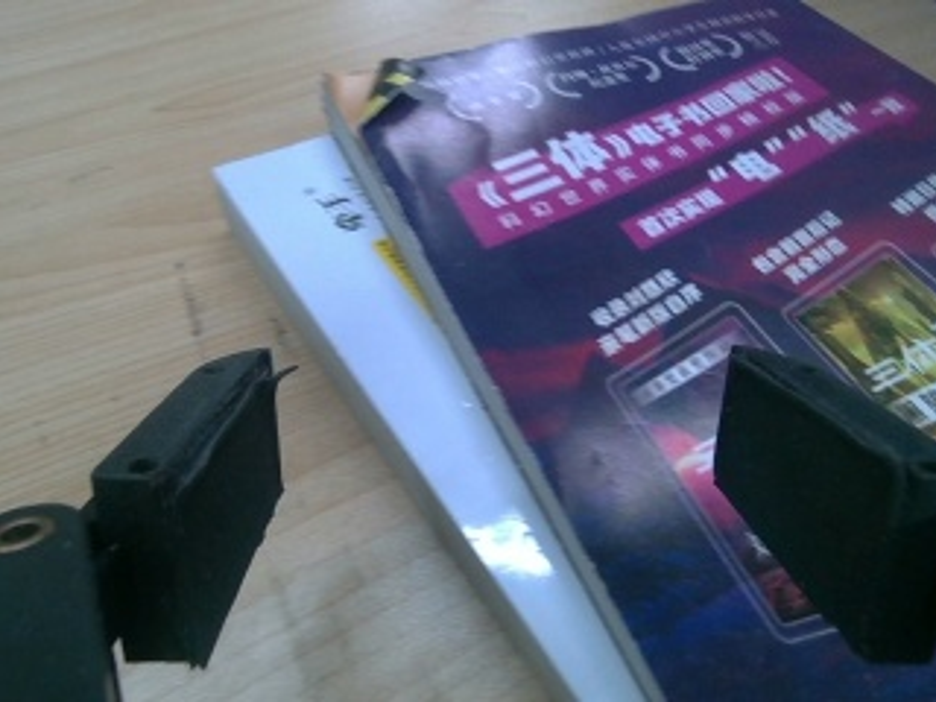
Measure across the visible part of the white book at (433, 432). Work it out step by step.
Actual span ~ 2.5 cm
Edges: (388, 458), (482, 404)
Apparent span = sqrt((482 - 388)**2 + (458 - 404)**2) = 108 px
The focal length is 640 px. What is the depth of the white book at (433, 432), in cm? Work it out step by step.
Depth = focal length * actual span / apparent span = 640 * 2.5 / 108 = 14.8 cm
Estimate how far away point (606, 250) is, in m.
0.157
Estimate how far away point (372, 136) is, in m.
0.175
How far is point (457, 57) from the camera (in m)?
0.199
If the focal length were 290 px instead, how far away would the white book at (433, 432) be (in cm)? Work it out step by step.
Depth = focal length * actual span / apparent span = 290 * 2.5 / 108 = 6.7 cm
